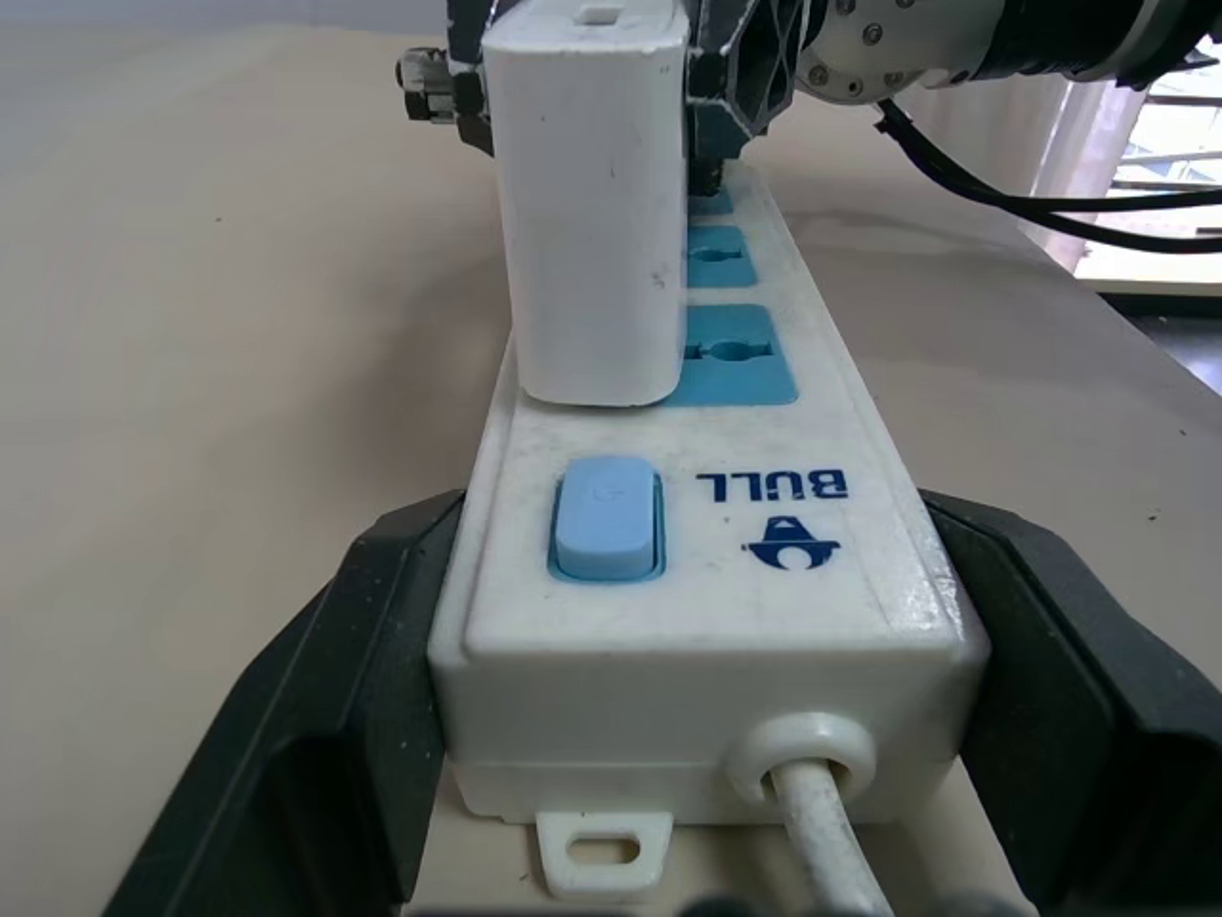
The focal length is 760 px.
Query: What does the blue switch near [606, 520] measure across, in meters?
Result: 0.012
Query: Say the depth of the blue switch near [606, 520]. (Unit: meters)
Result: 0.084
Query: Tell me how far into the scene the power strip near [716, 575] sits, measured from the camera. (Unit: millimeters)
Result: 82
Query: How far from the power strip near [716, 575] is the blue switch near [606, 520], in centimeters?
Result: 1.4
